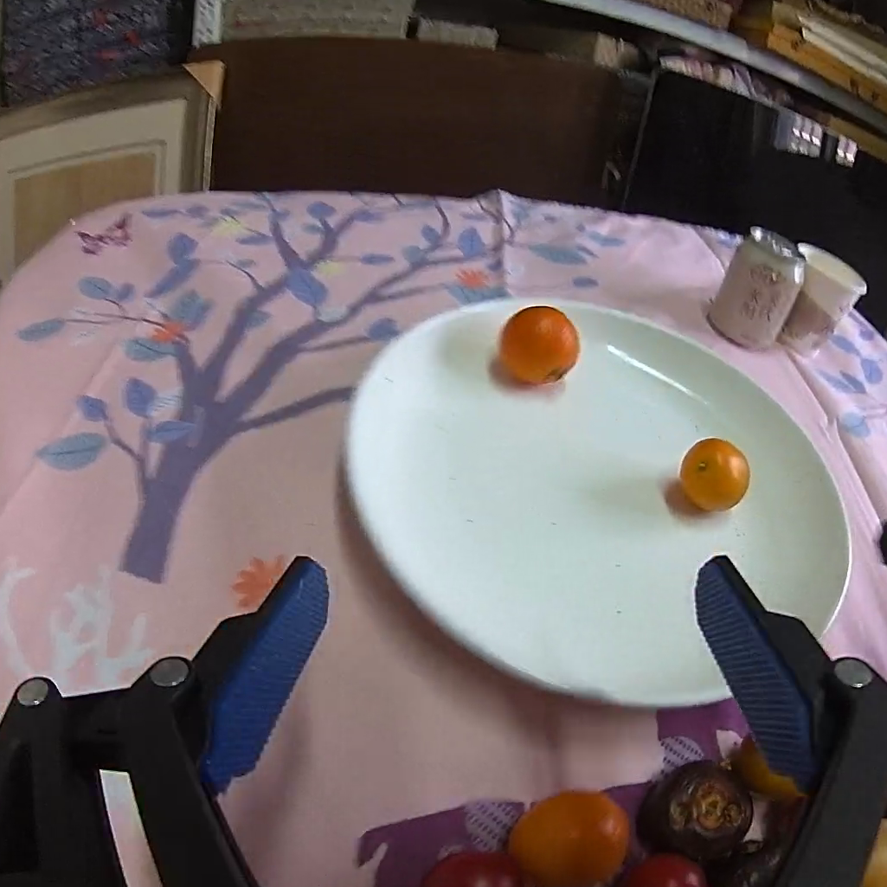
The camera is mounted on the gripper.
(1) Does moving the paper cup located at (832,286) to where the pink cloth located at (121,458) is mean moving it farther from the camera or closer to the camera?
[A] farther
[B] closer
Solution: B
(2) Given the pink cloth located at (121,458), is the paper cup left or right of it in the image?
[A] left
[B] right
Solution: B
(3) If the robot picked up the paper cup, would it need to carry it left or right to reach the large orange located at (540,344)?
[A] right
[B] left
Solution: B
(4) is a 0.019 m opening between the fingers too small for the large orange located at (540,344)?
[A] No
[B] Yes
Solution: B
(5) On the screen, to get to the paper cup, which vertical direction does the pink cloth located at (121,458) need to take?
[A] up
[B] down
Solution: A
